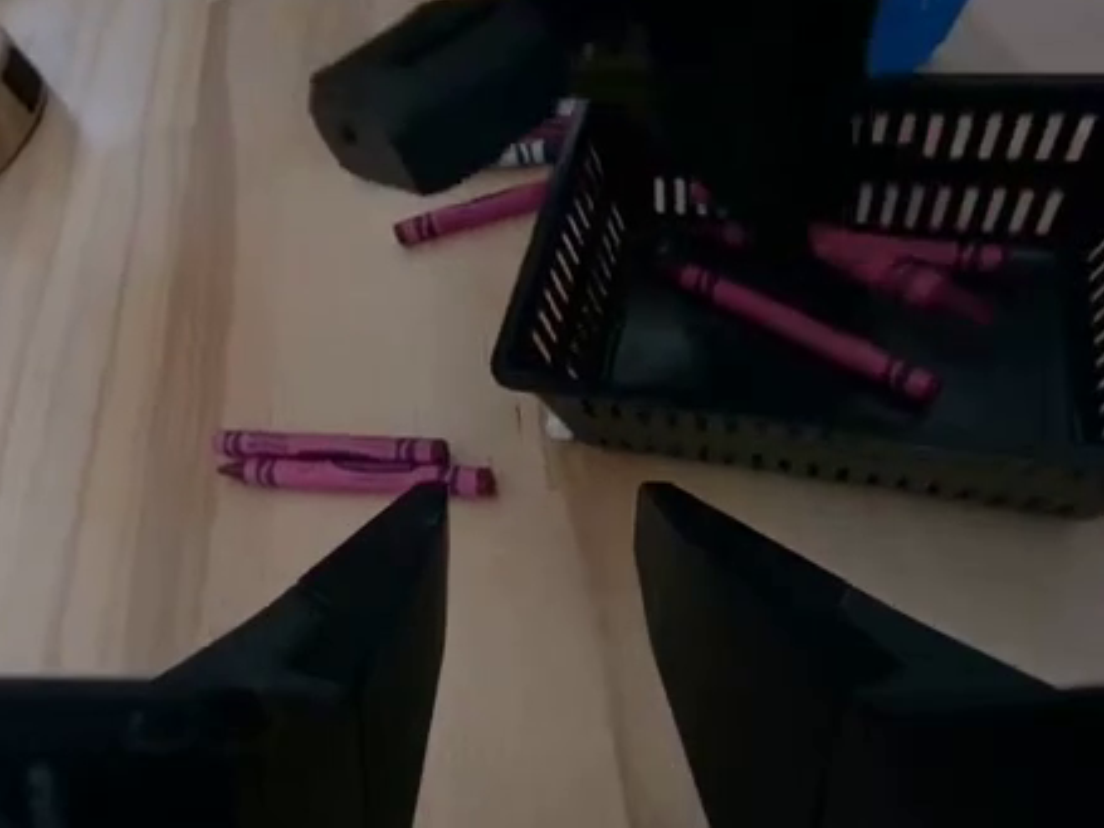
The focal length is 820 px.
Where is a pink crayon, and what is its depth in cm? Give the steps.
Pixel: (848, 351)
Opposite edges: (669, 269), (936, 392)
Size in the image = √((936 - 669)² + (392 - 269)²) = 294 px
Real size ≈ 8.5 cm
Depth = focal length · real size / size in the image = 820 · 8.5 / 294 = 23.7 cm
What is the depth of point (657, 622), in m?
0.097
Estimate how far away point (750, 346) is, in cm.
24.7
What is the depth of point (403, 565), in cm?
7.9
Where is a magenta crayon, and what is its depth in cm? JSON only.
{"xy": [360, 476], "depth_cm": 25.1}
